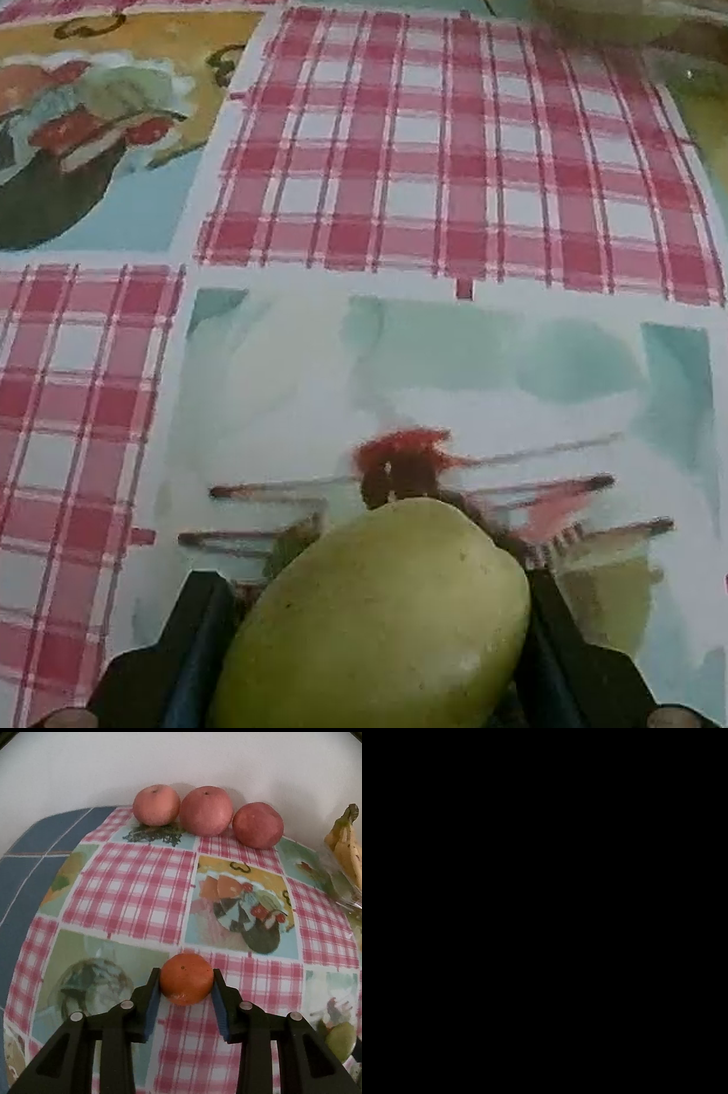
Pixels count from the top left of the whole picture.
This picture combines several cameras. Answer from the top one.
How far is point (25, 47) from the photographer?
21.8 cm

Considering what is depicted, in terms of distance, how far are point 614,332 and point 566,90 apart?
88mm

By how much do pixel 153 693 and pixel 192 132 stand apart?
0.152m

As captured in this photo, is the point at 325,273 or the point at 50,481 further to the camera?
the point at 325,273

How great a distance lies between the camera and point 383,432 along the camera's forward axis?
0.140 m

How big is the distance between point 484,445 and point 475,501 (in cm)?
1.2

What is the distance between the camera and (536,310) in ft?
0.500

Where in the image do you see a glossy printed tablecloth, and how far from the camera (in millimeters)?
(435, 165), 175 millimeters

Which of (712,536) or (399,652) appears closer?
(399,652)

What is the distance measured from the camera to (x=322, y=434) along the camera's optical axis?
141 mm

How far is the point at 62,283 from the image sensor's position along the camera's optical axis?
0.160 metres

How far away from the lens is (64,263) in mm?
163

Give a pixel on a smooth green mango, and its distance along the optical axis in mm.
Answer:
[372,675], 83 mm

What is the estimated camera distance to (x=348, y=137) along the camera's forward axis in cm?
18.2

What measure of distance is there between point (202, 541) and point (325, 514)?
24 millimetres

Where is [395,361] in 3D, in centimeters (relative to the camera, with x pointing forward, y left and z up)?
(14.7, -0.7, 0.0)

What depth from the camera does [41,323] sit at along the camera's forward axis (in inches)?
6.11

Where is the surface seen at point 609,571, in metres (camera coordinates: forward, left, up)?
(0.126, -0.046, -0.039)

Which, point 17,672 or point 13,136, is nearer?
point 17,672
